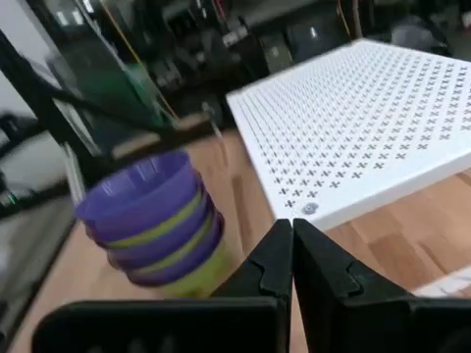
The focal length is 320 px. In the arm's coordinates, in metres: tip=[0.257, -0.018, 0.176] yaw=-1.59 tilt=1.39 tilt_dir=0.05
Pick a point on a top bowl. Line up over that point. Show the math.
Top bowl: pixel (141, 201)
Spot straight below the gripper: (329, 315)
Error right in the image ≈ -0.134 m
Error up in the image ≈ 0.129 m
Image right, in the arm's axes = (cos(yaw), sin(yaw)) = (cos(-1.59), sin(-1.59)) = (-0.019, -1.000)
Image up, in the arm's axes = (-sin(yaw), cos(yaw)) = (1.000, -0.019)
Move = error right · image right + error up · image up = -0.134 · (-0.019, -1.000) + 0.129 · (1.000, -0.019) = (0.132, 0.132) m
New position = tip + move = (0.257, -0.018) + (0.132, 0.132) = (0.389, 0.114) m
Distance to move = √(0.132² + 0.132²) = 0.187 m
Lined up to begin with (within 0.02 m)? 0.187 ≥ 0.02, so no
